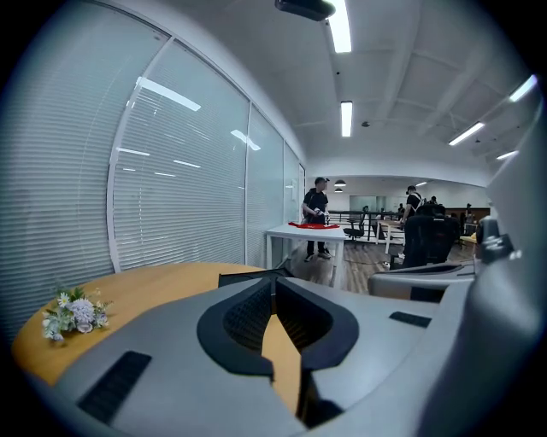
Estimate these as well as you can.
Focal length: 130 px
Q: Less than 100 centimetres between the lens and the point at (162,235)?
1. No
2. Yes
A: 2
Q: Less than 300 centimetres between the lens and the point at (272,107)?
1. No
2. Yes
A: 2
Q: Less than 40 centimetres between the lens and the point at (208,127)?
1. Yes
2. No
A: 2
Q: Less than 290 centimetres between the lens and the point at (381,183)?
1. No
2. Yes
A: 1
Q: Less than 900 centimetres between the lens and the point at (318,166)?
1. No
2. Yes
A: 2
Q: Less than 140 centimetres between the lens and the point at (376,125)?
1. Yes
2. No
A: 2
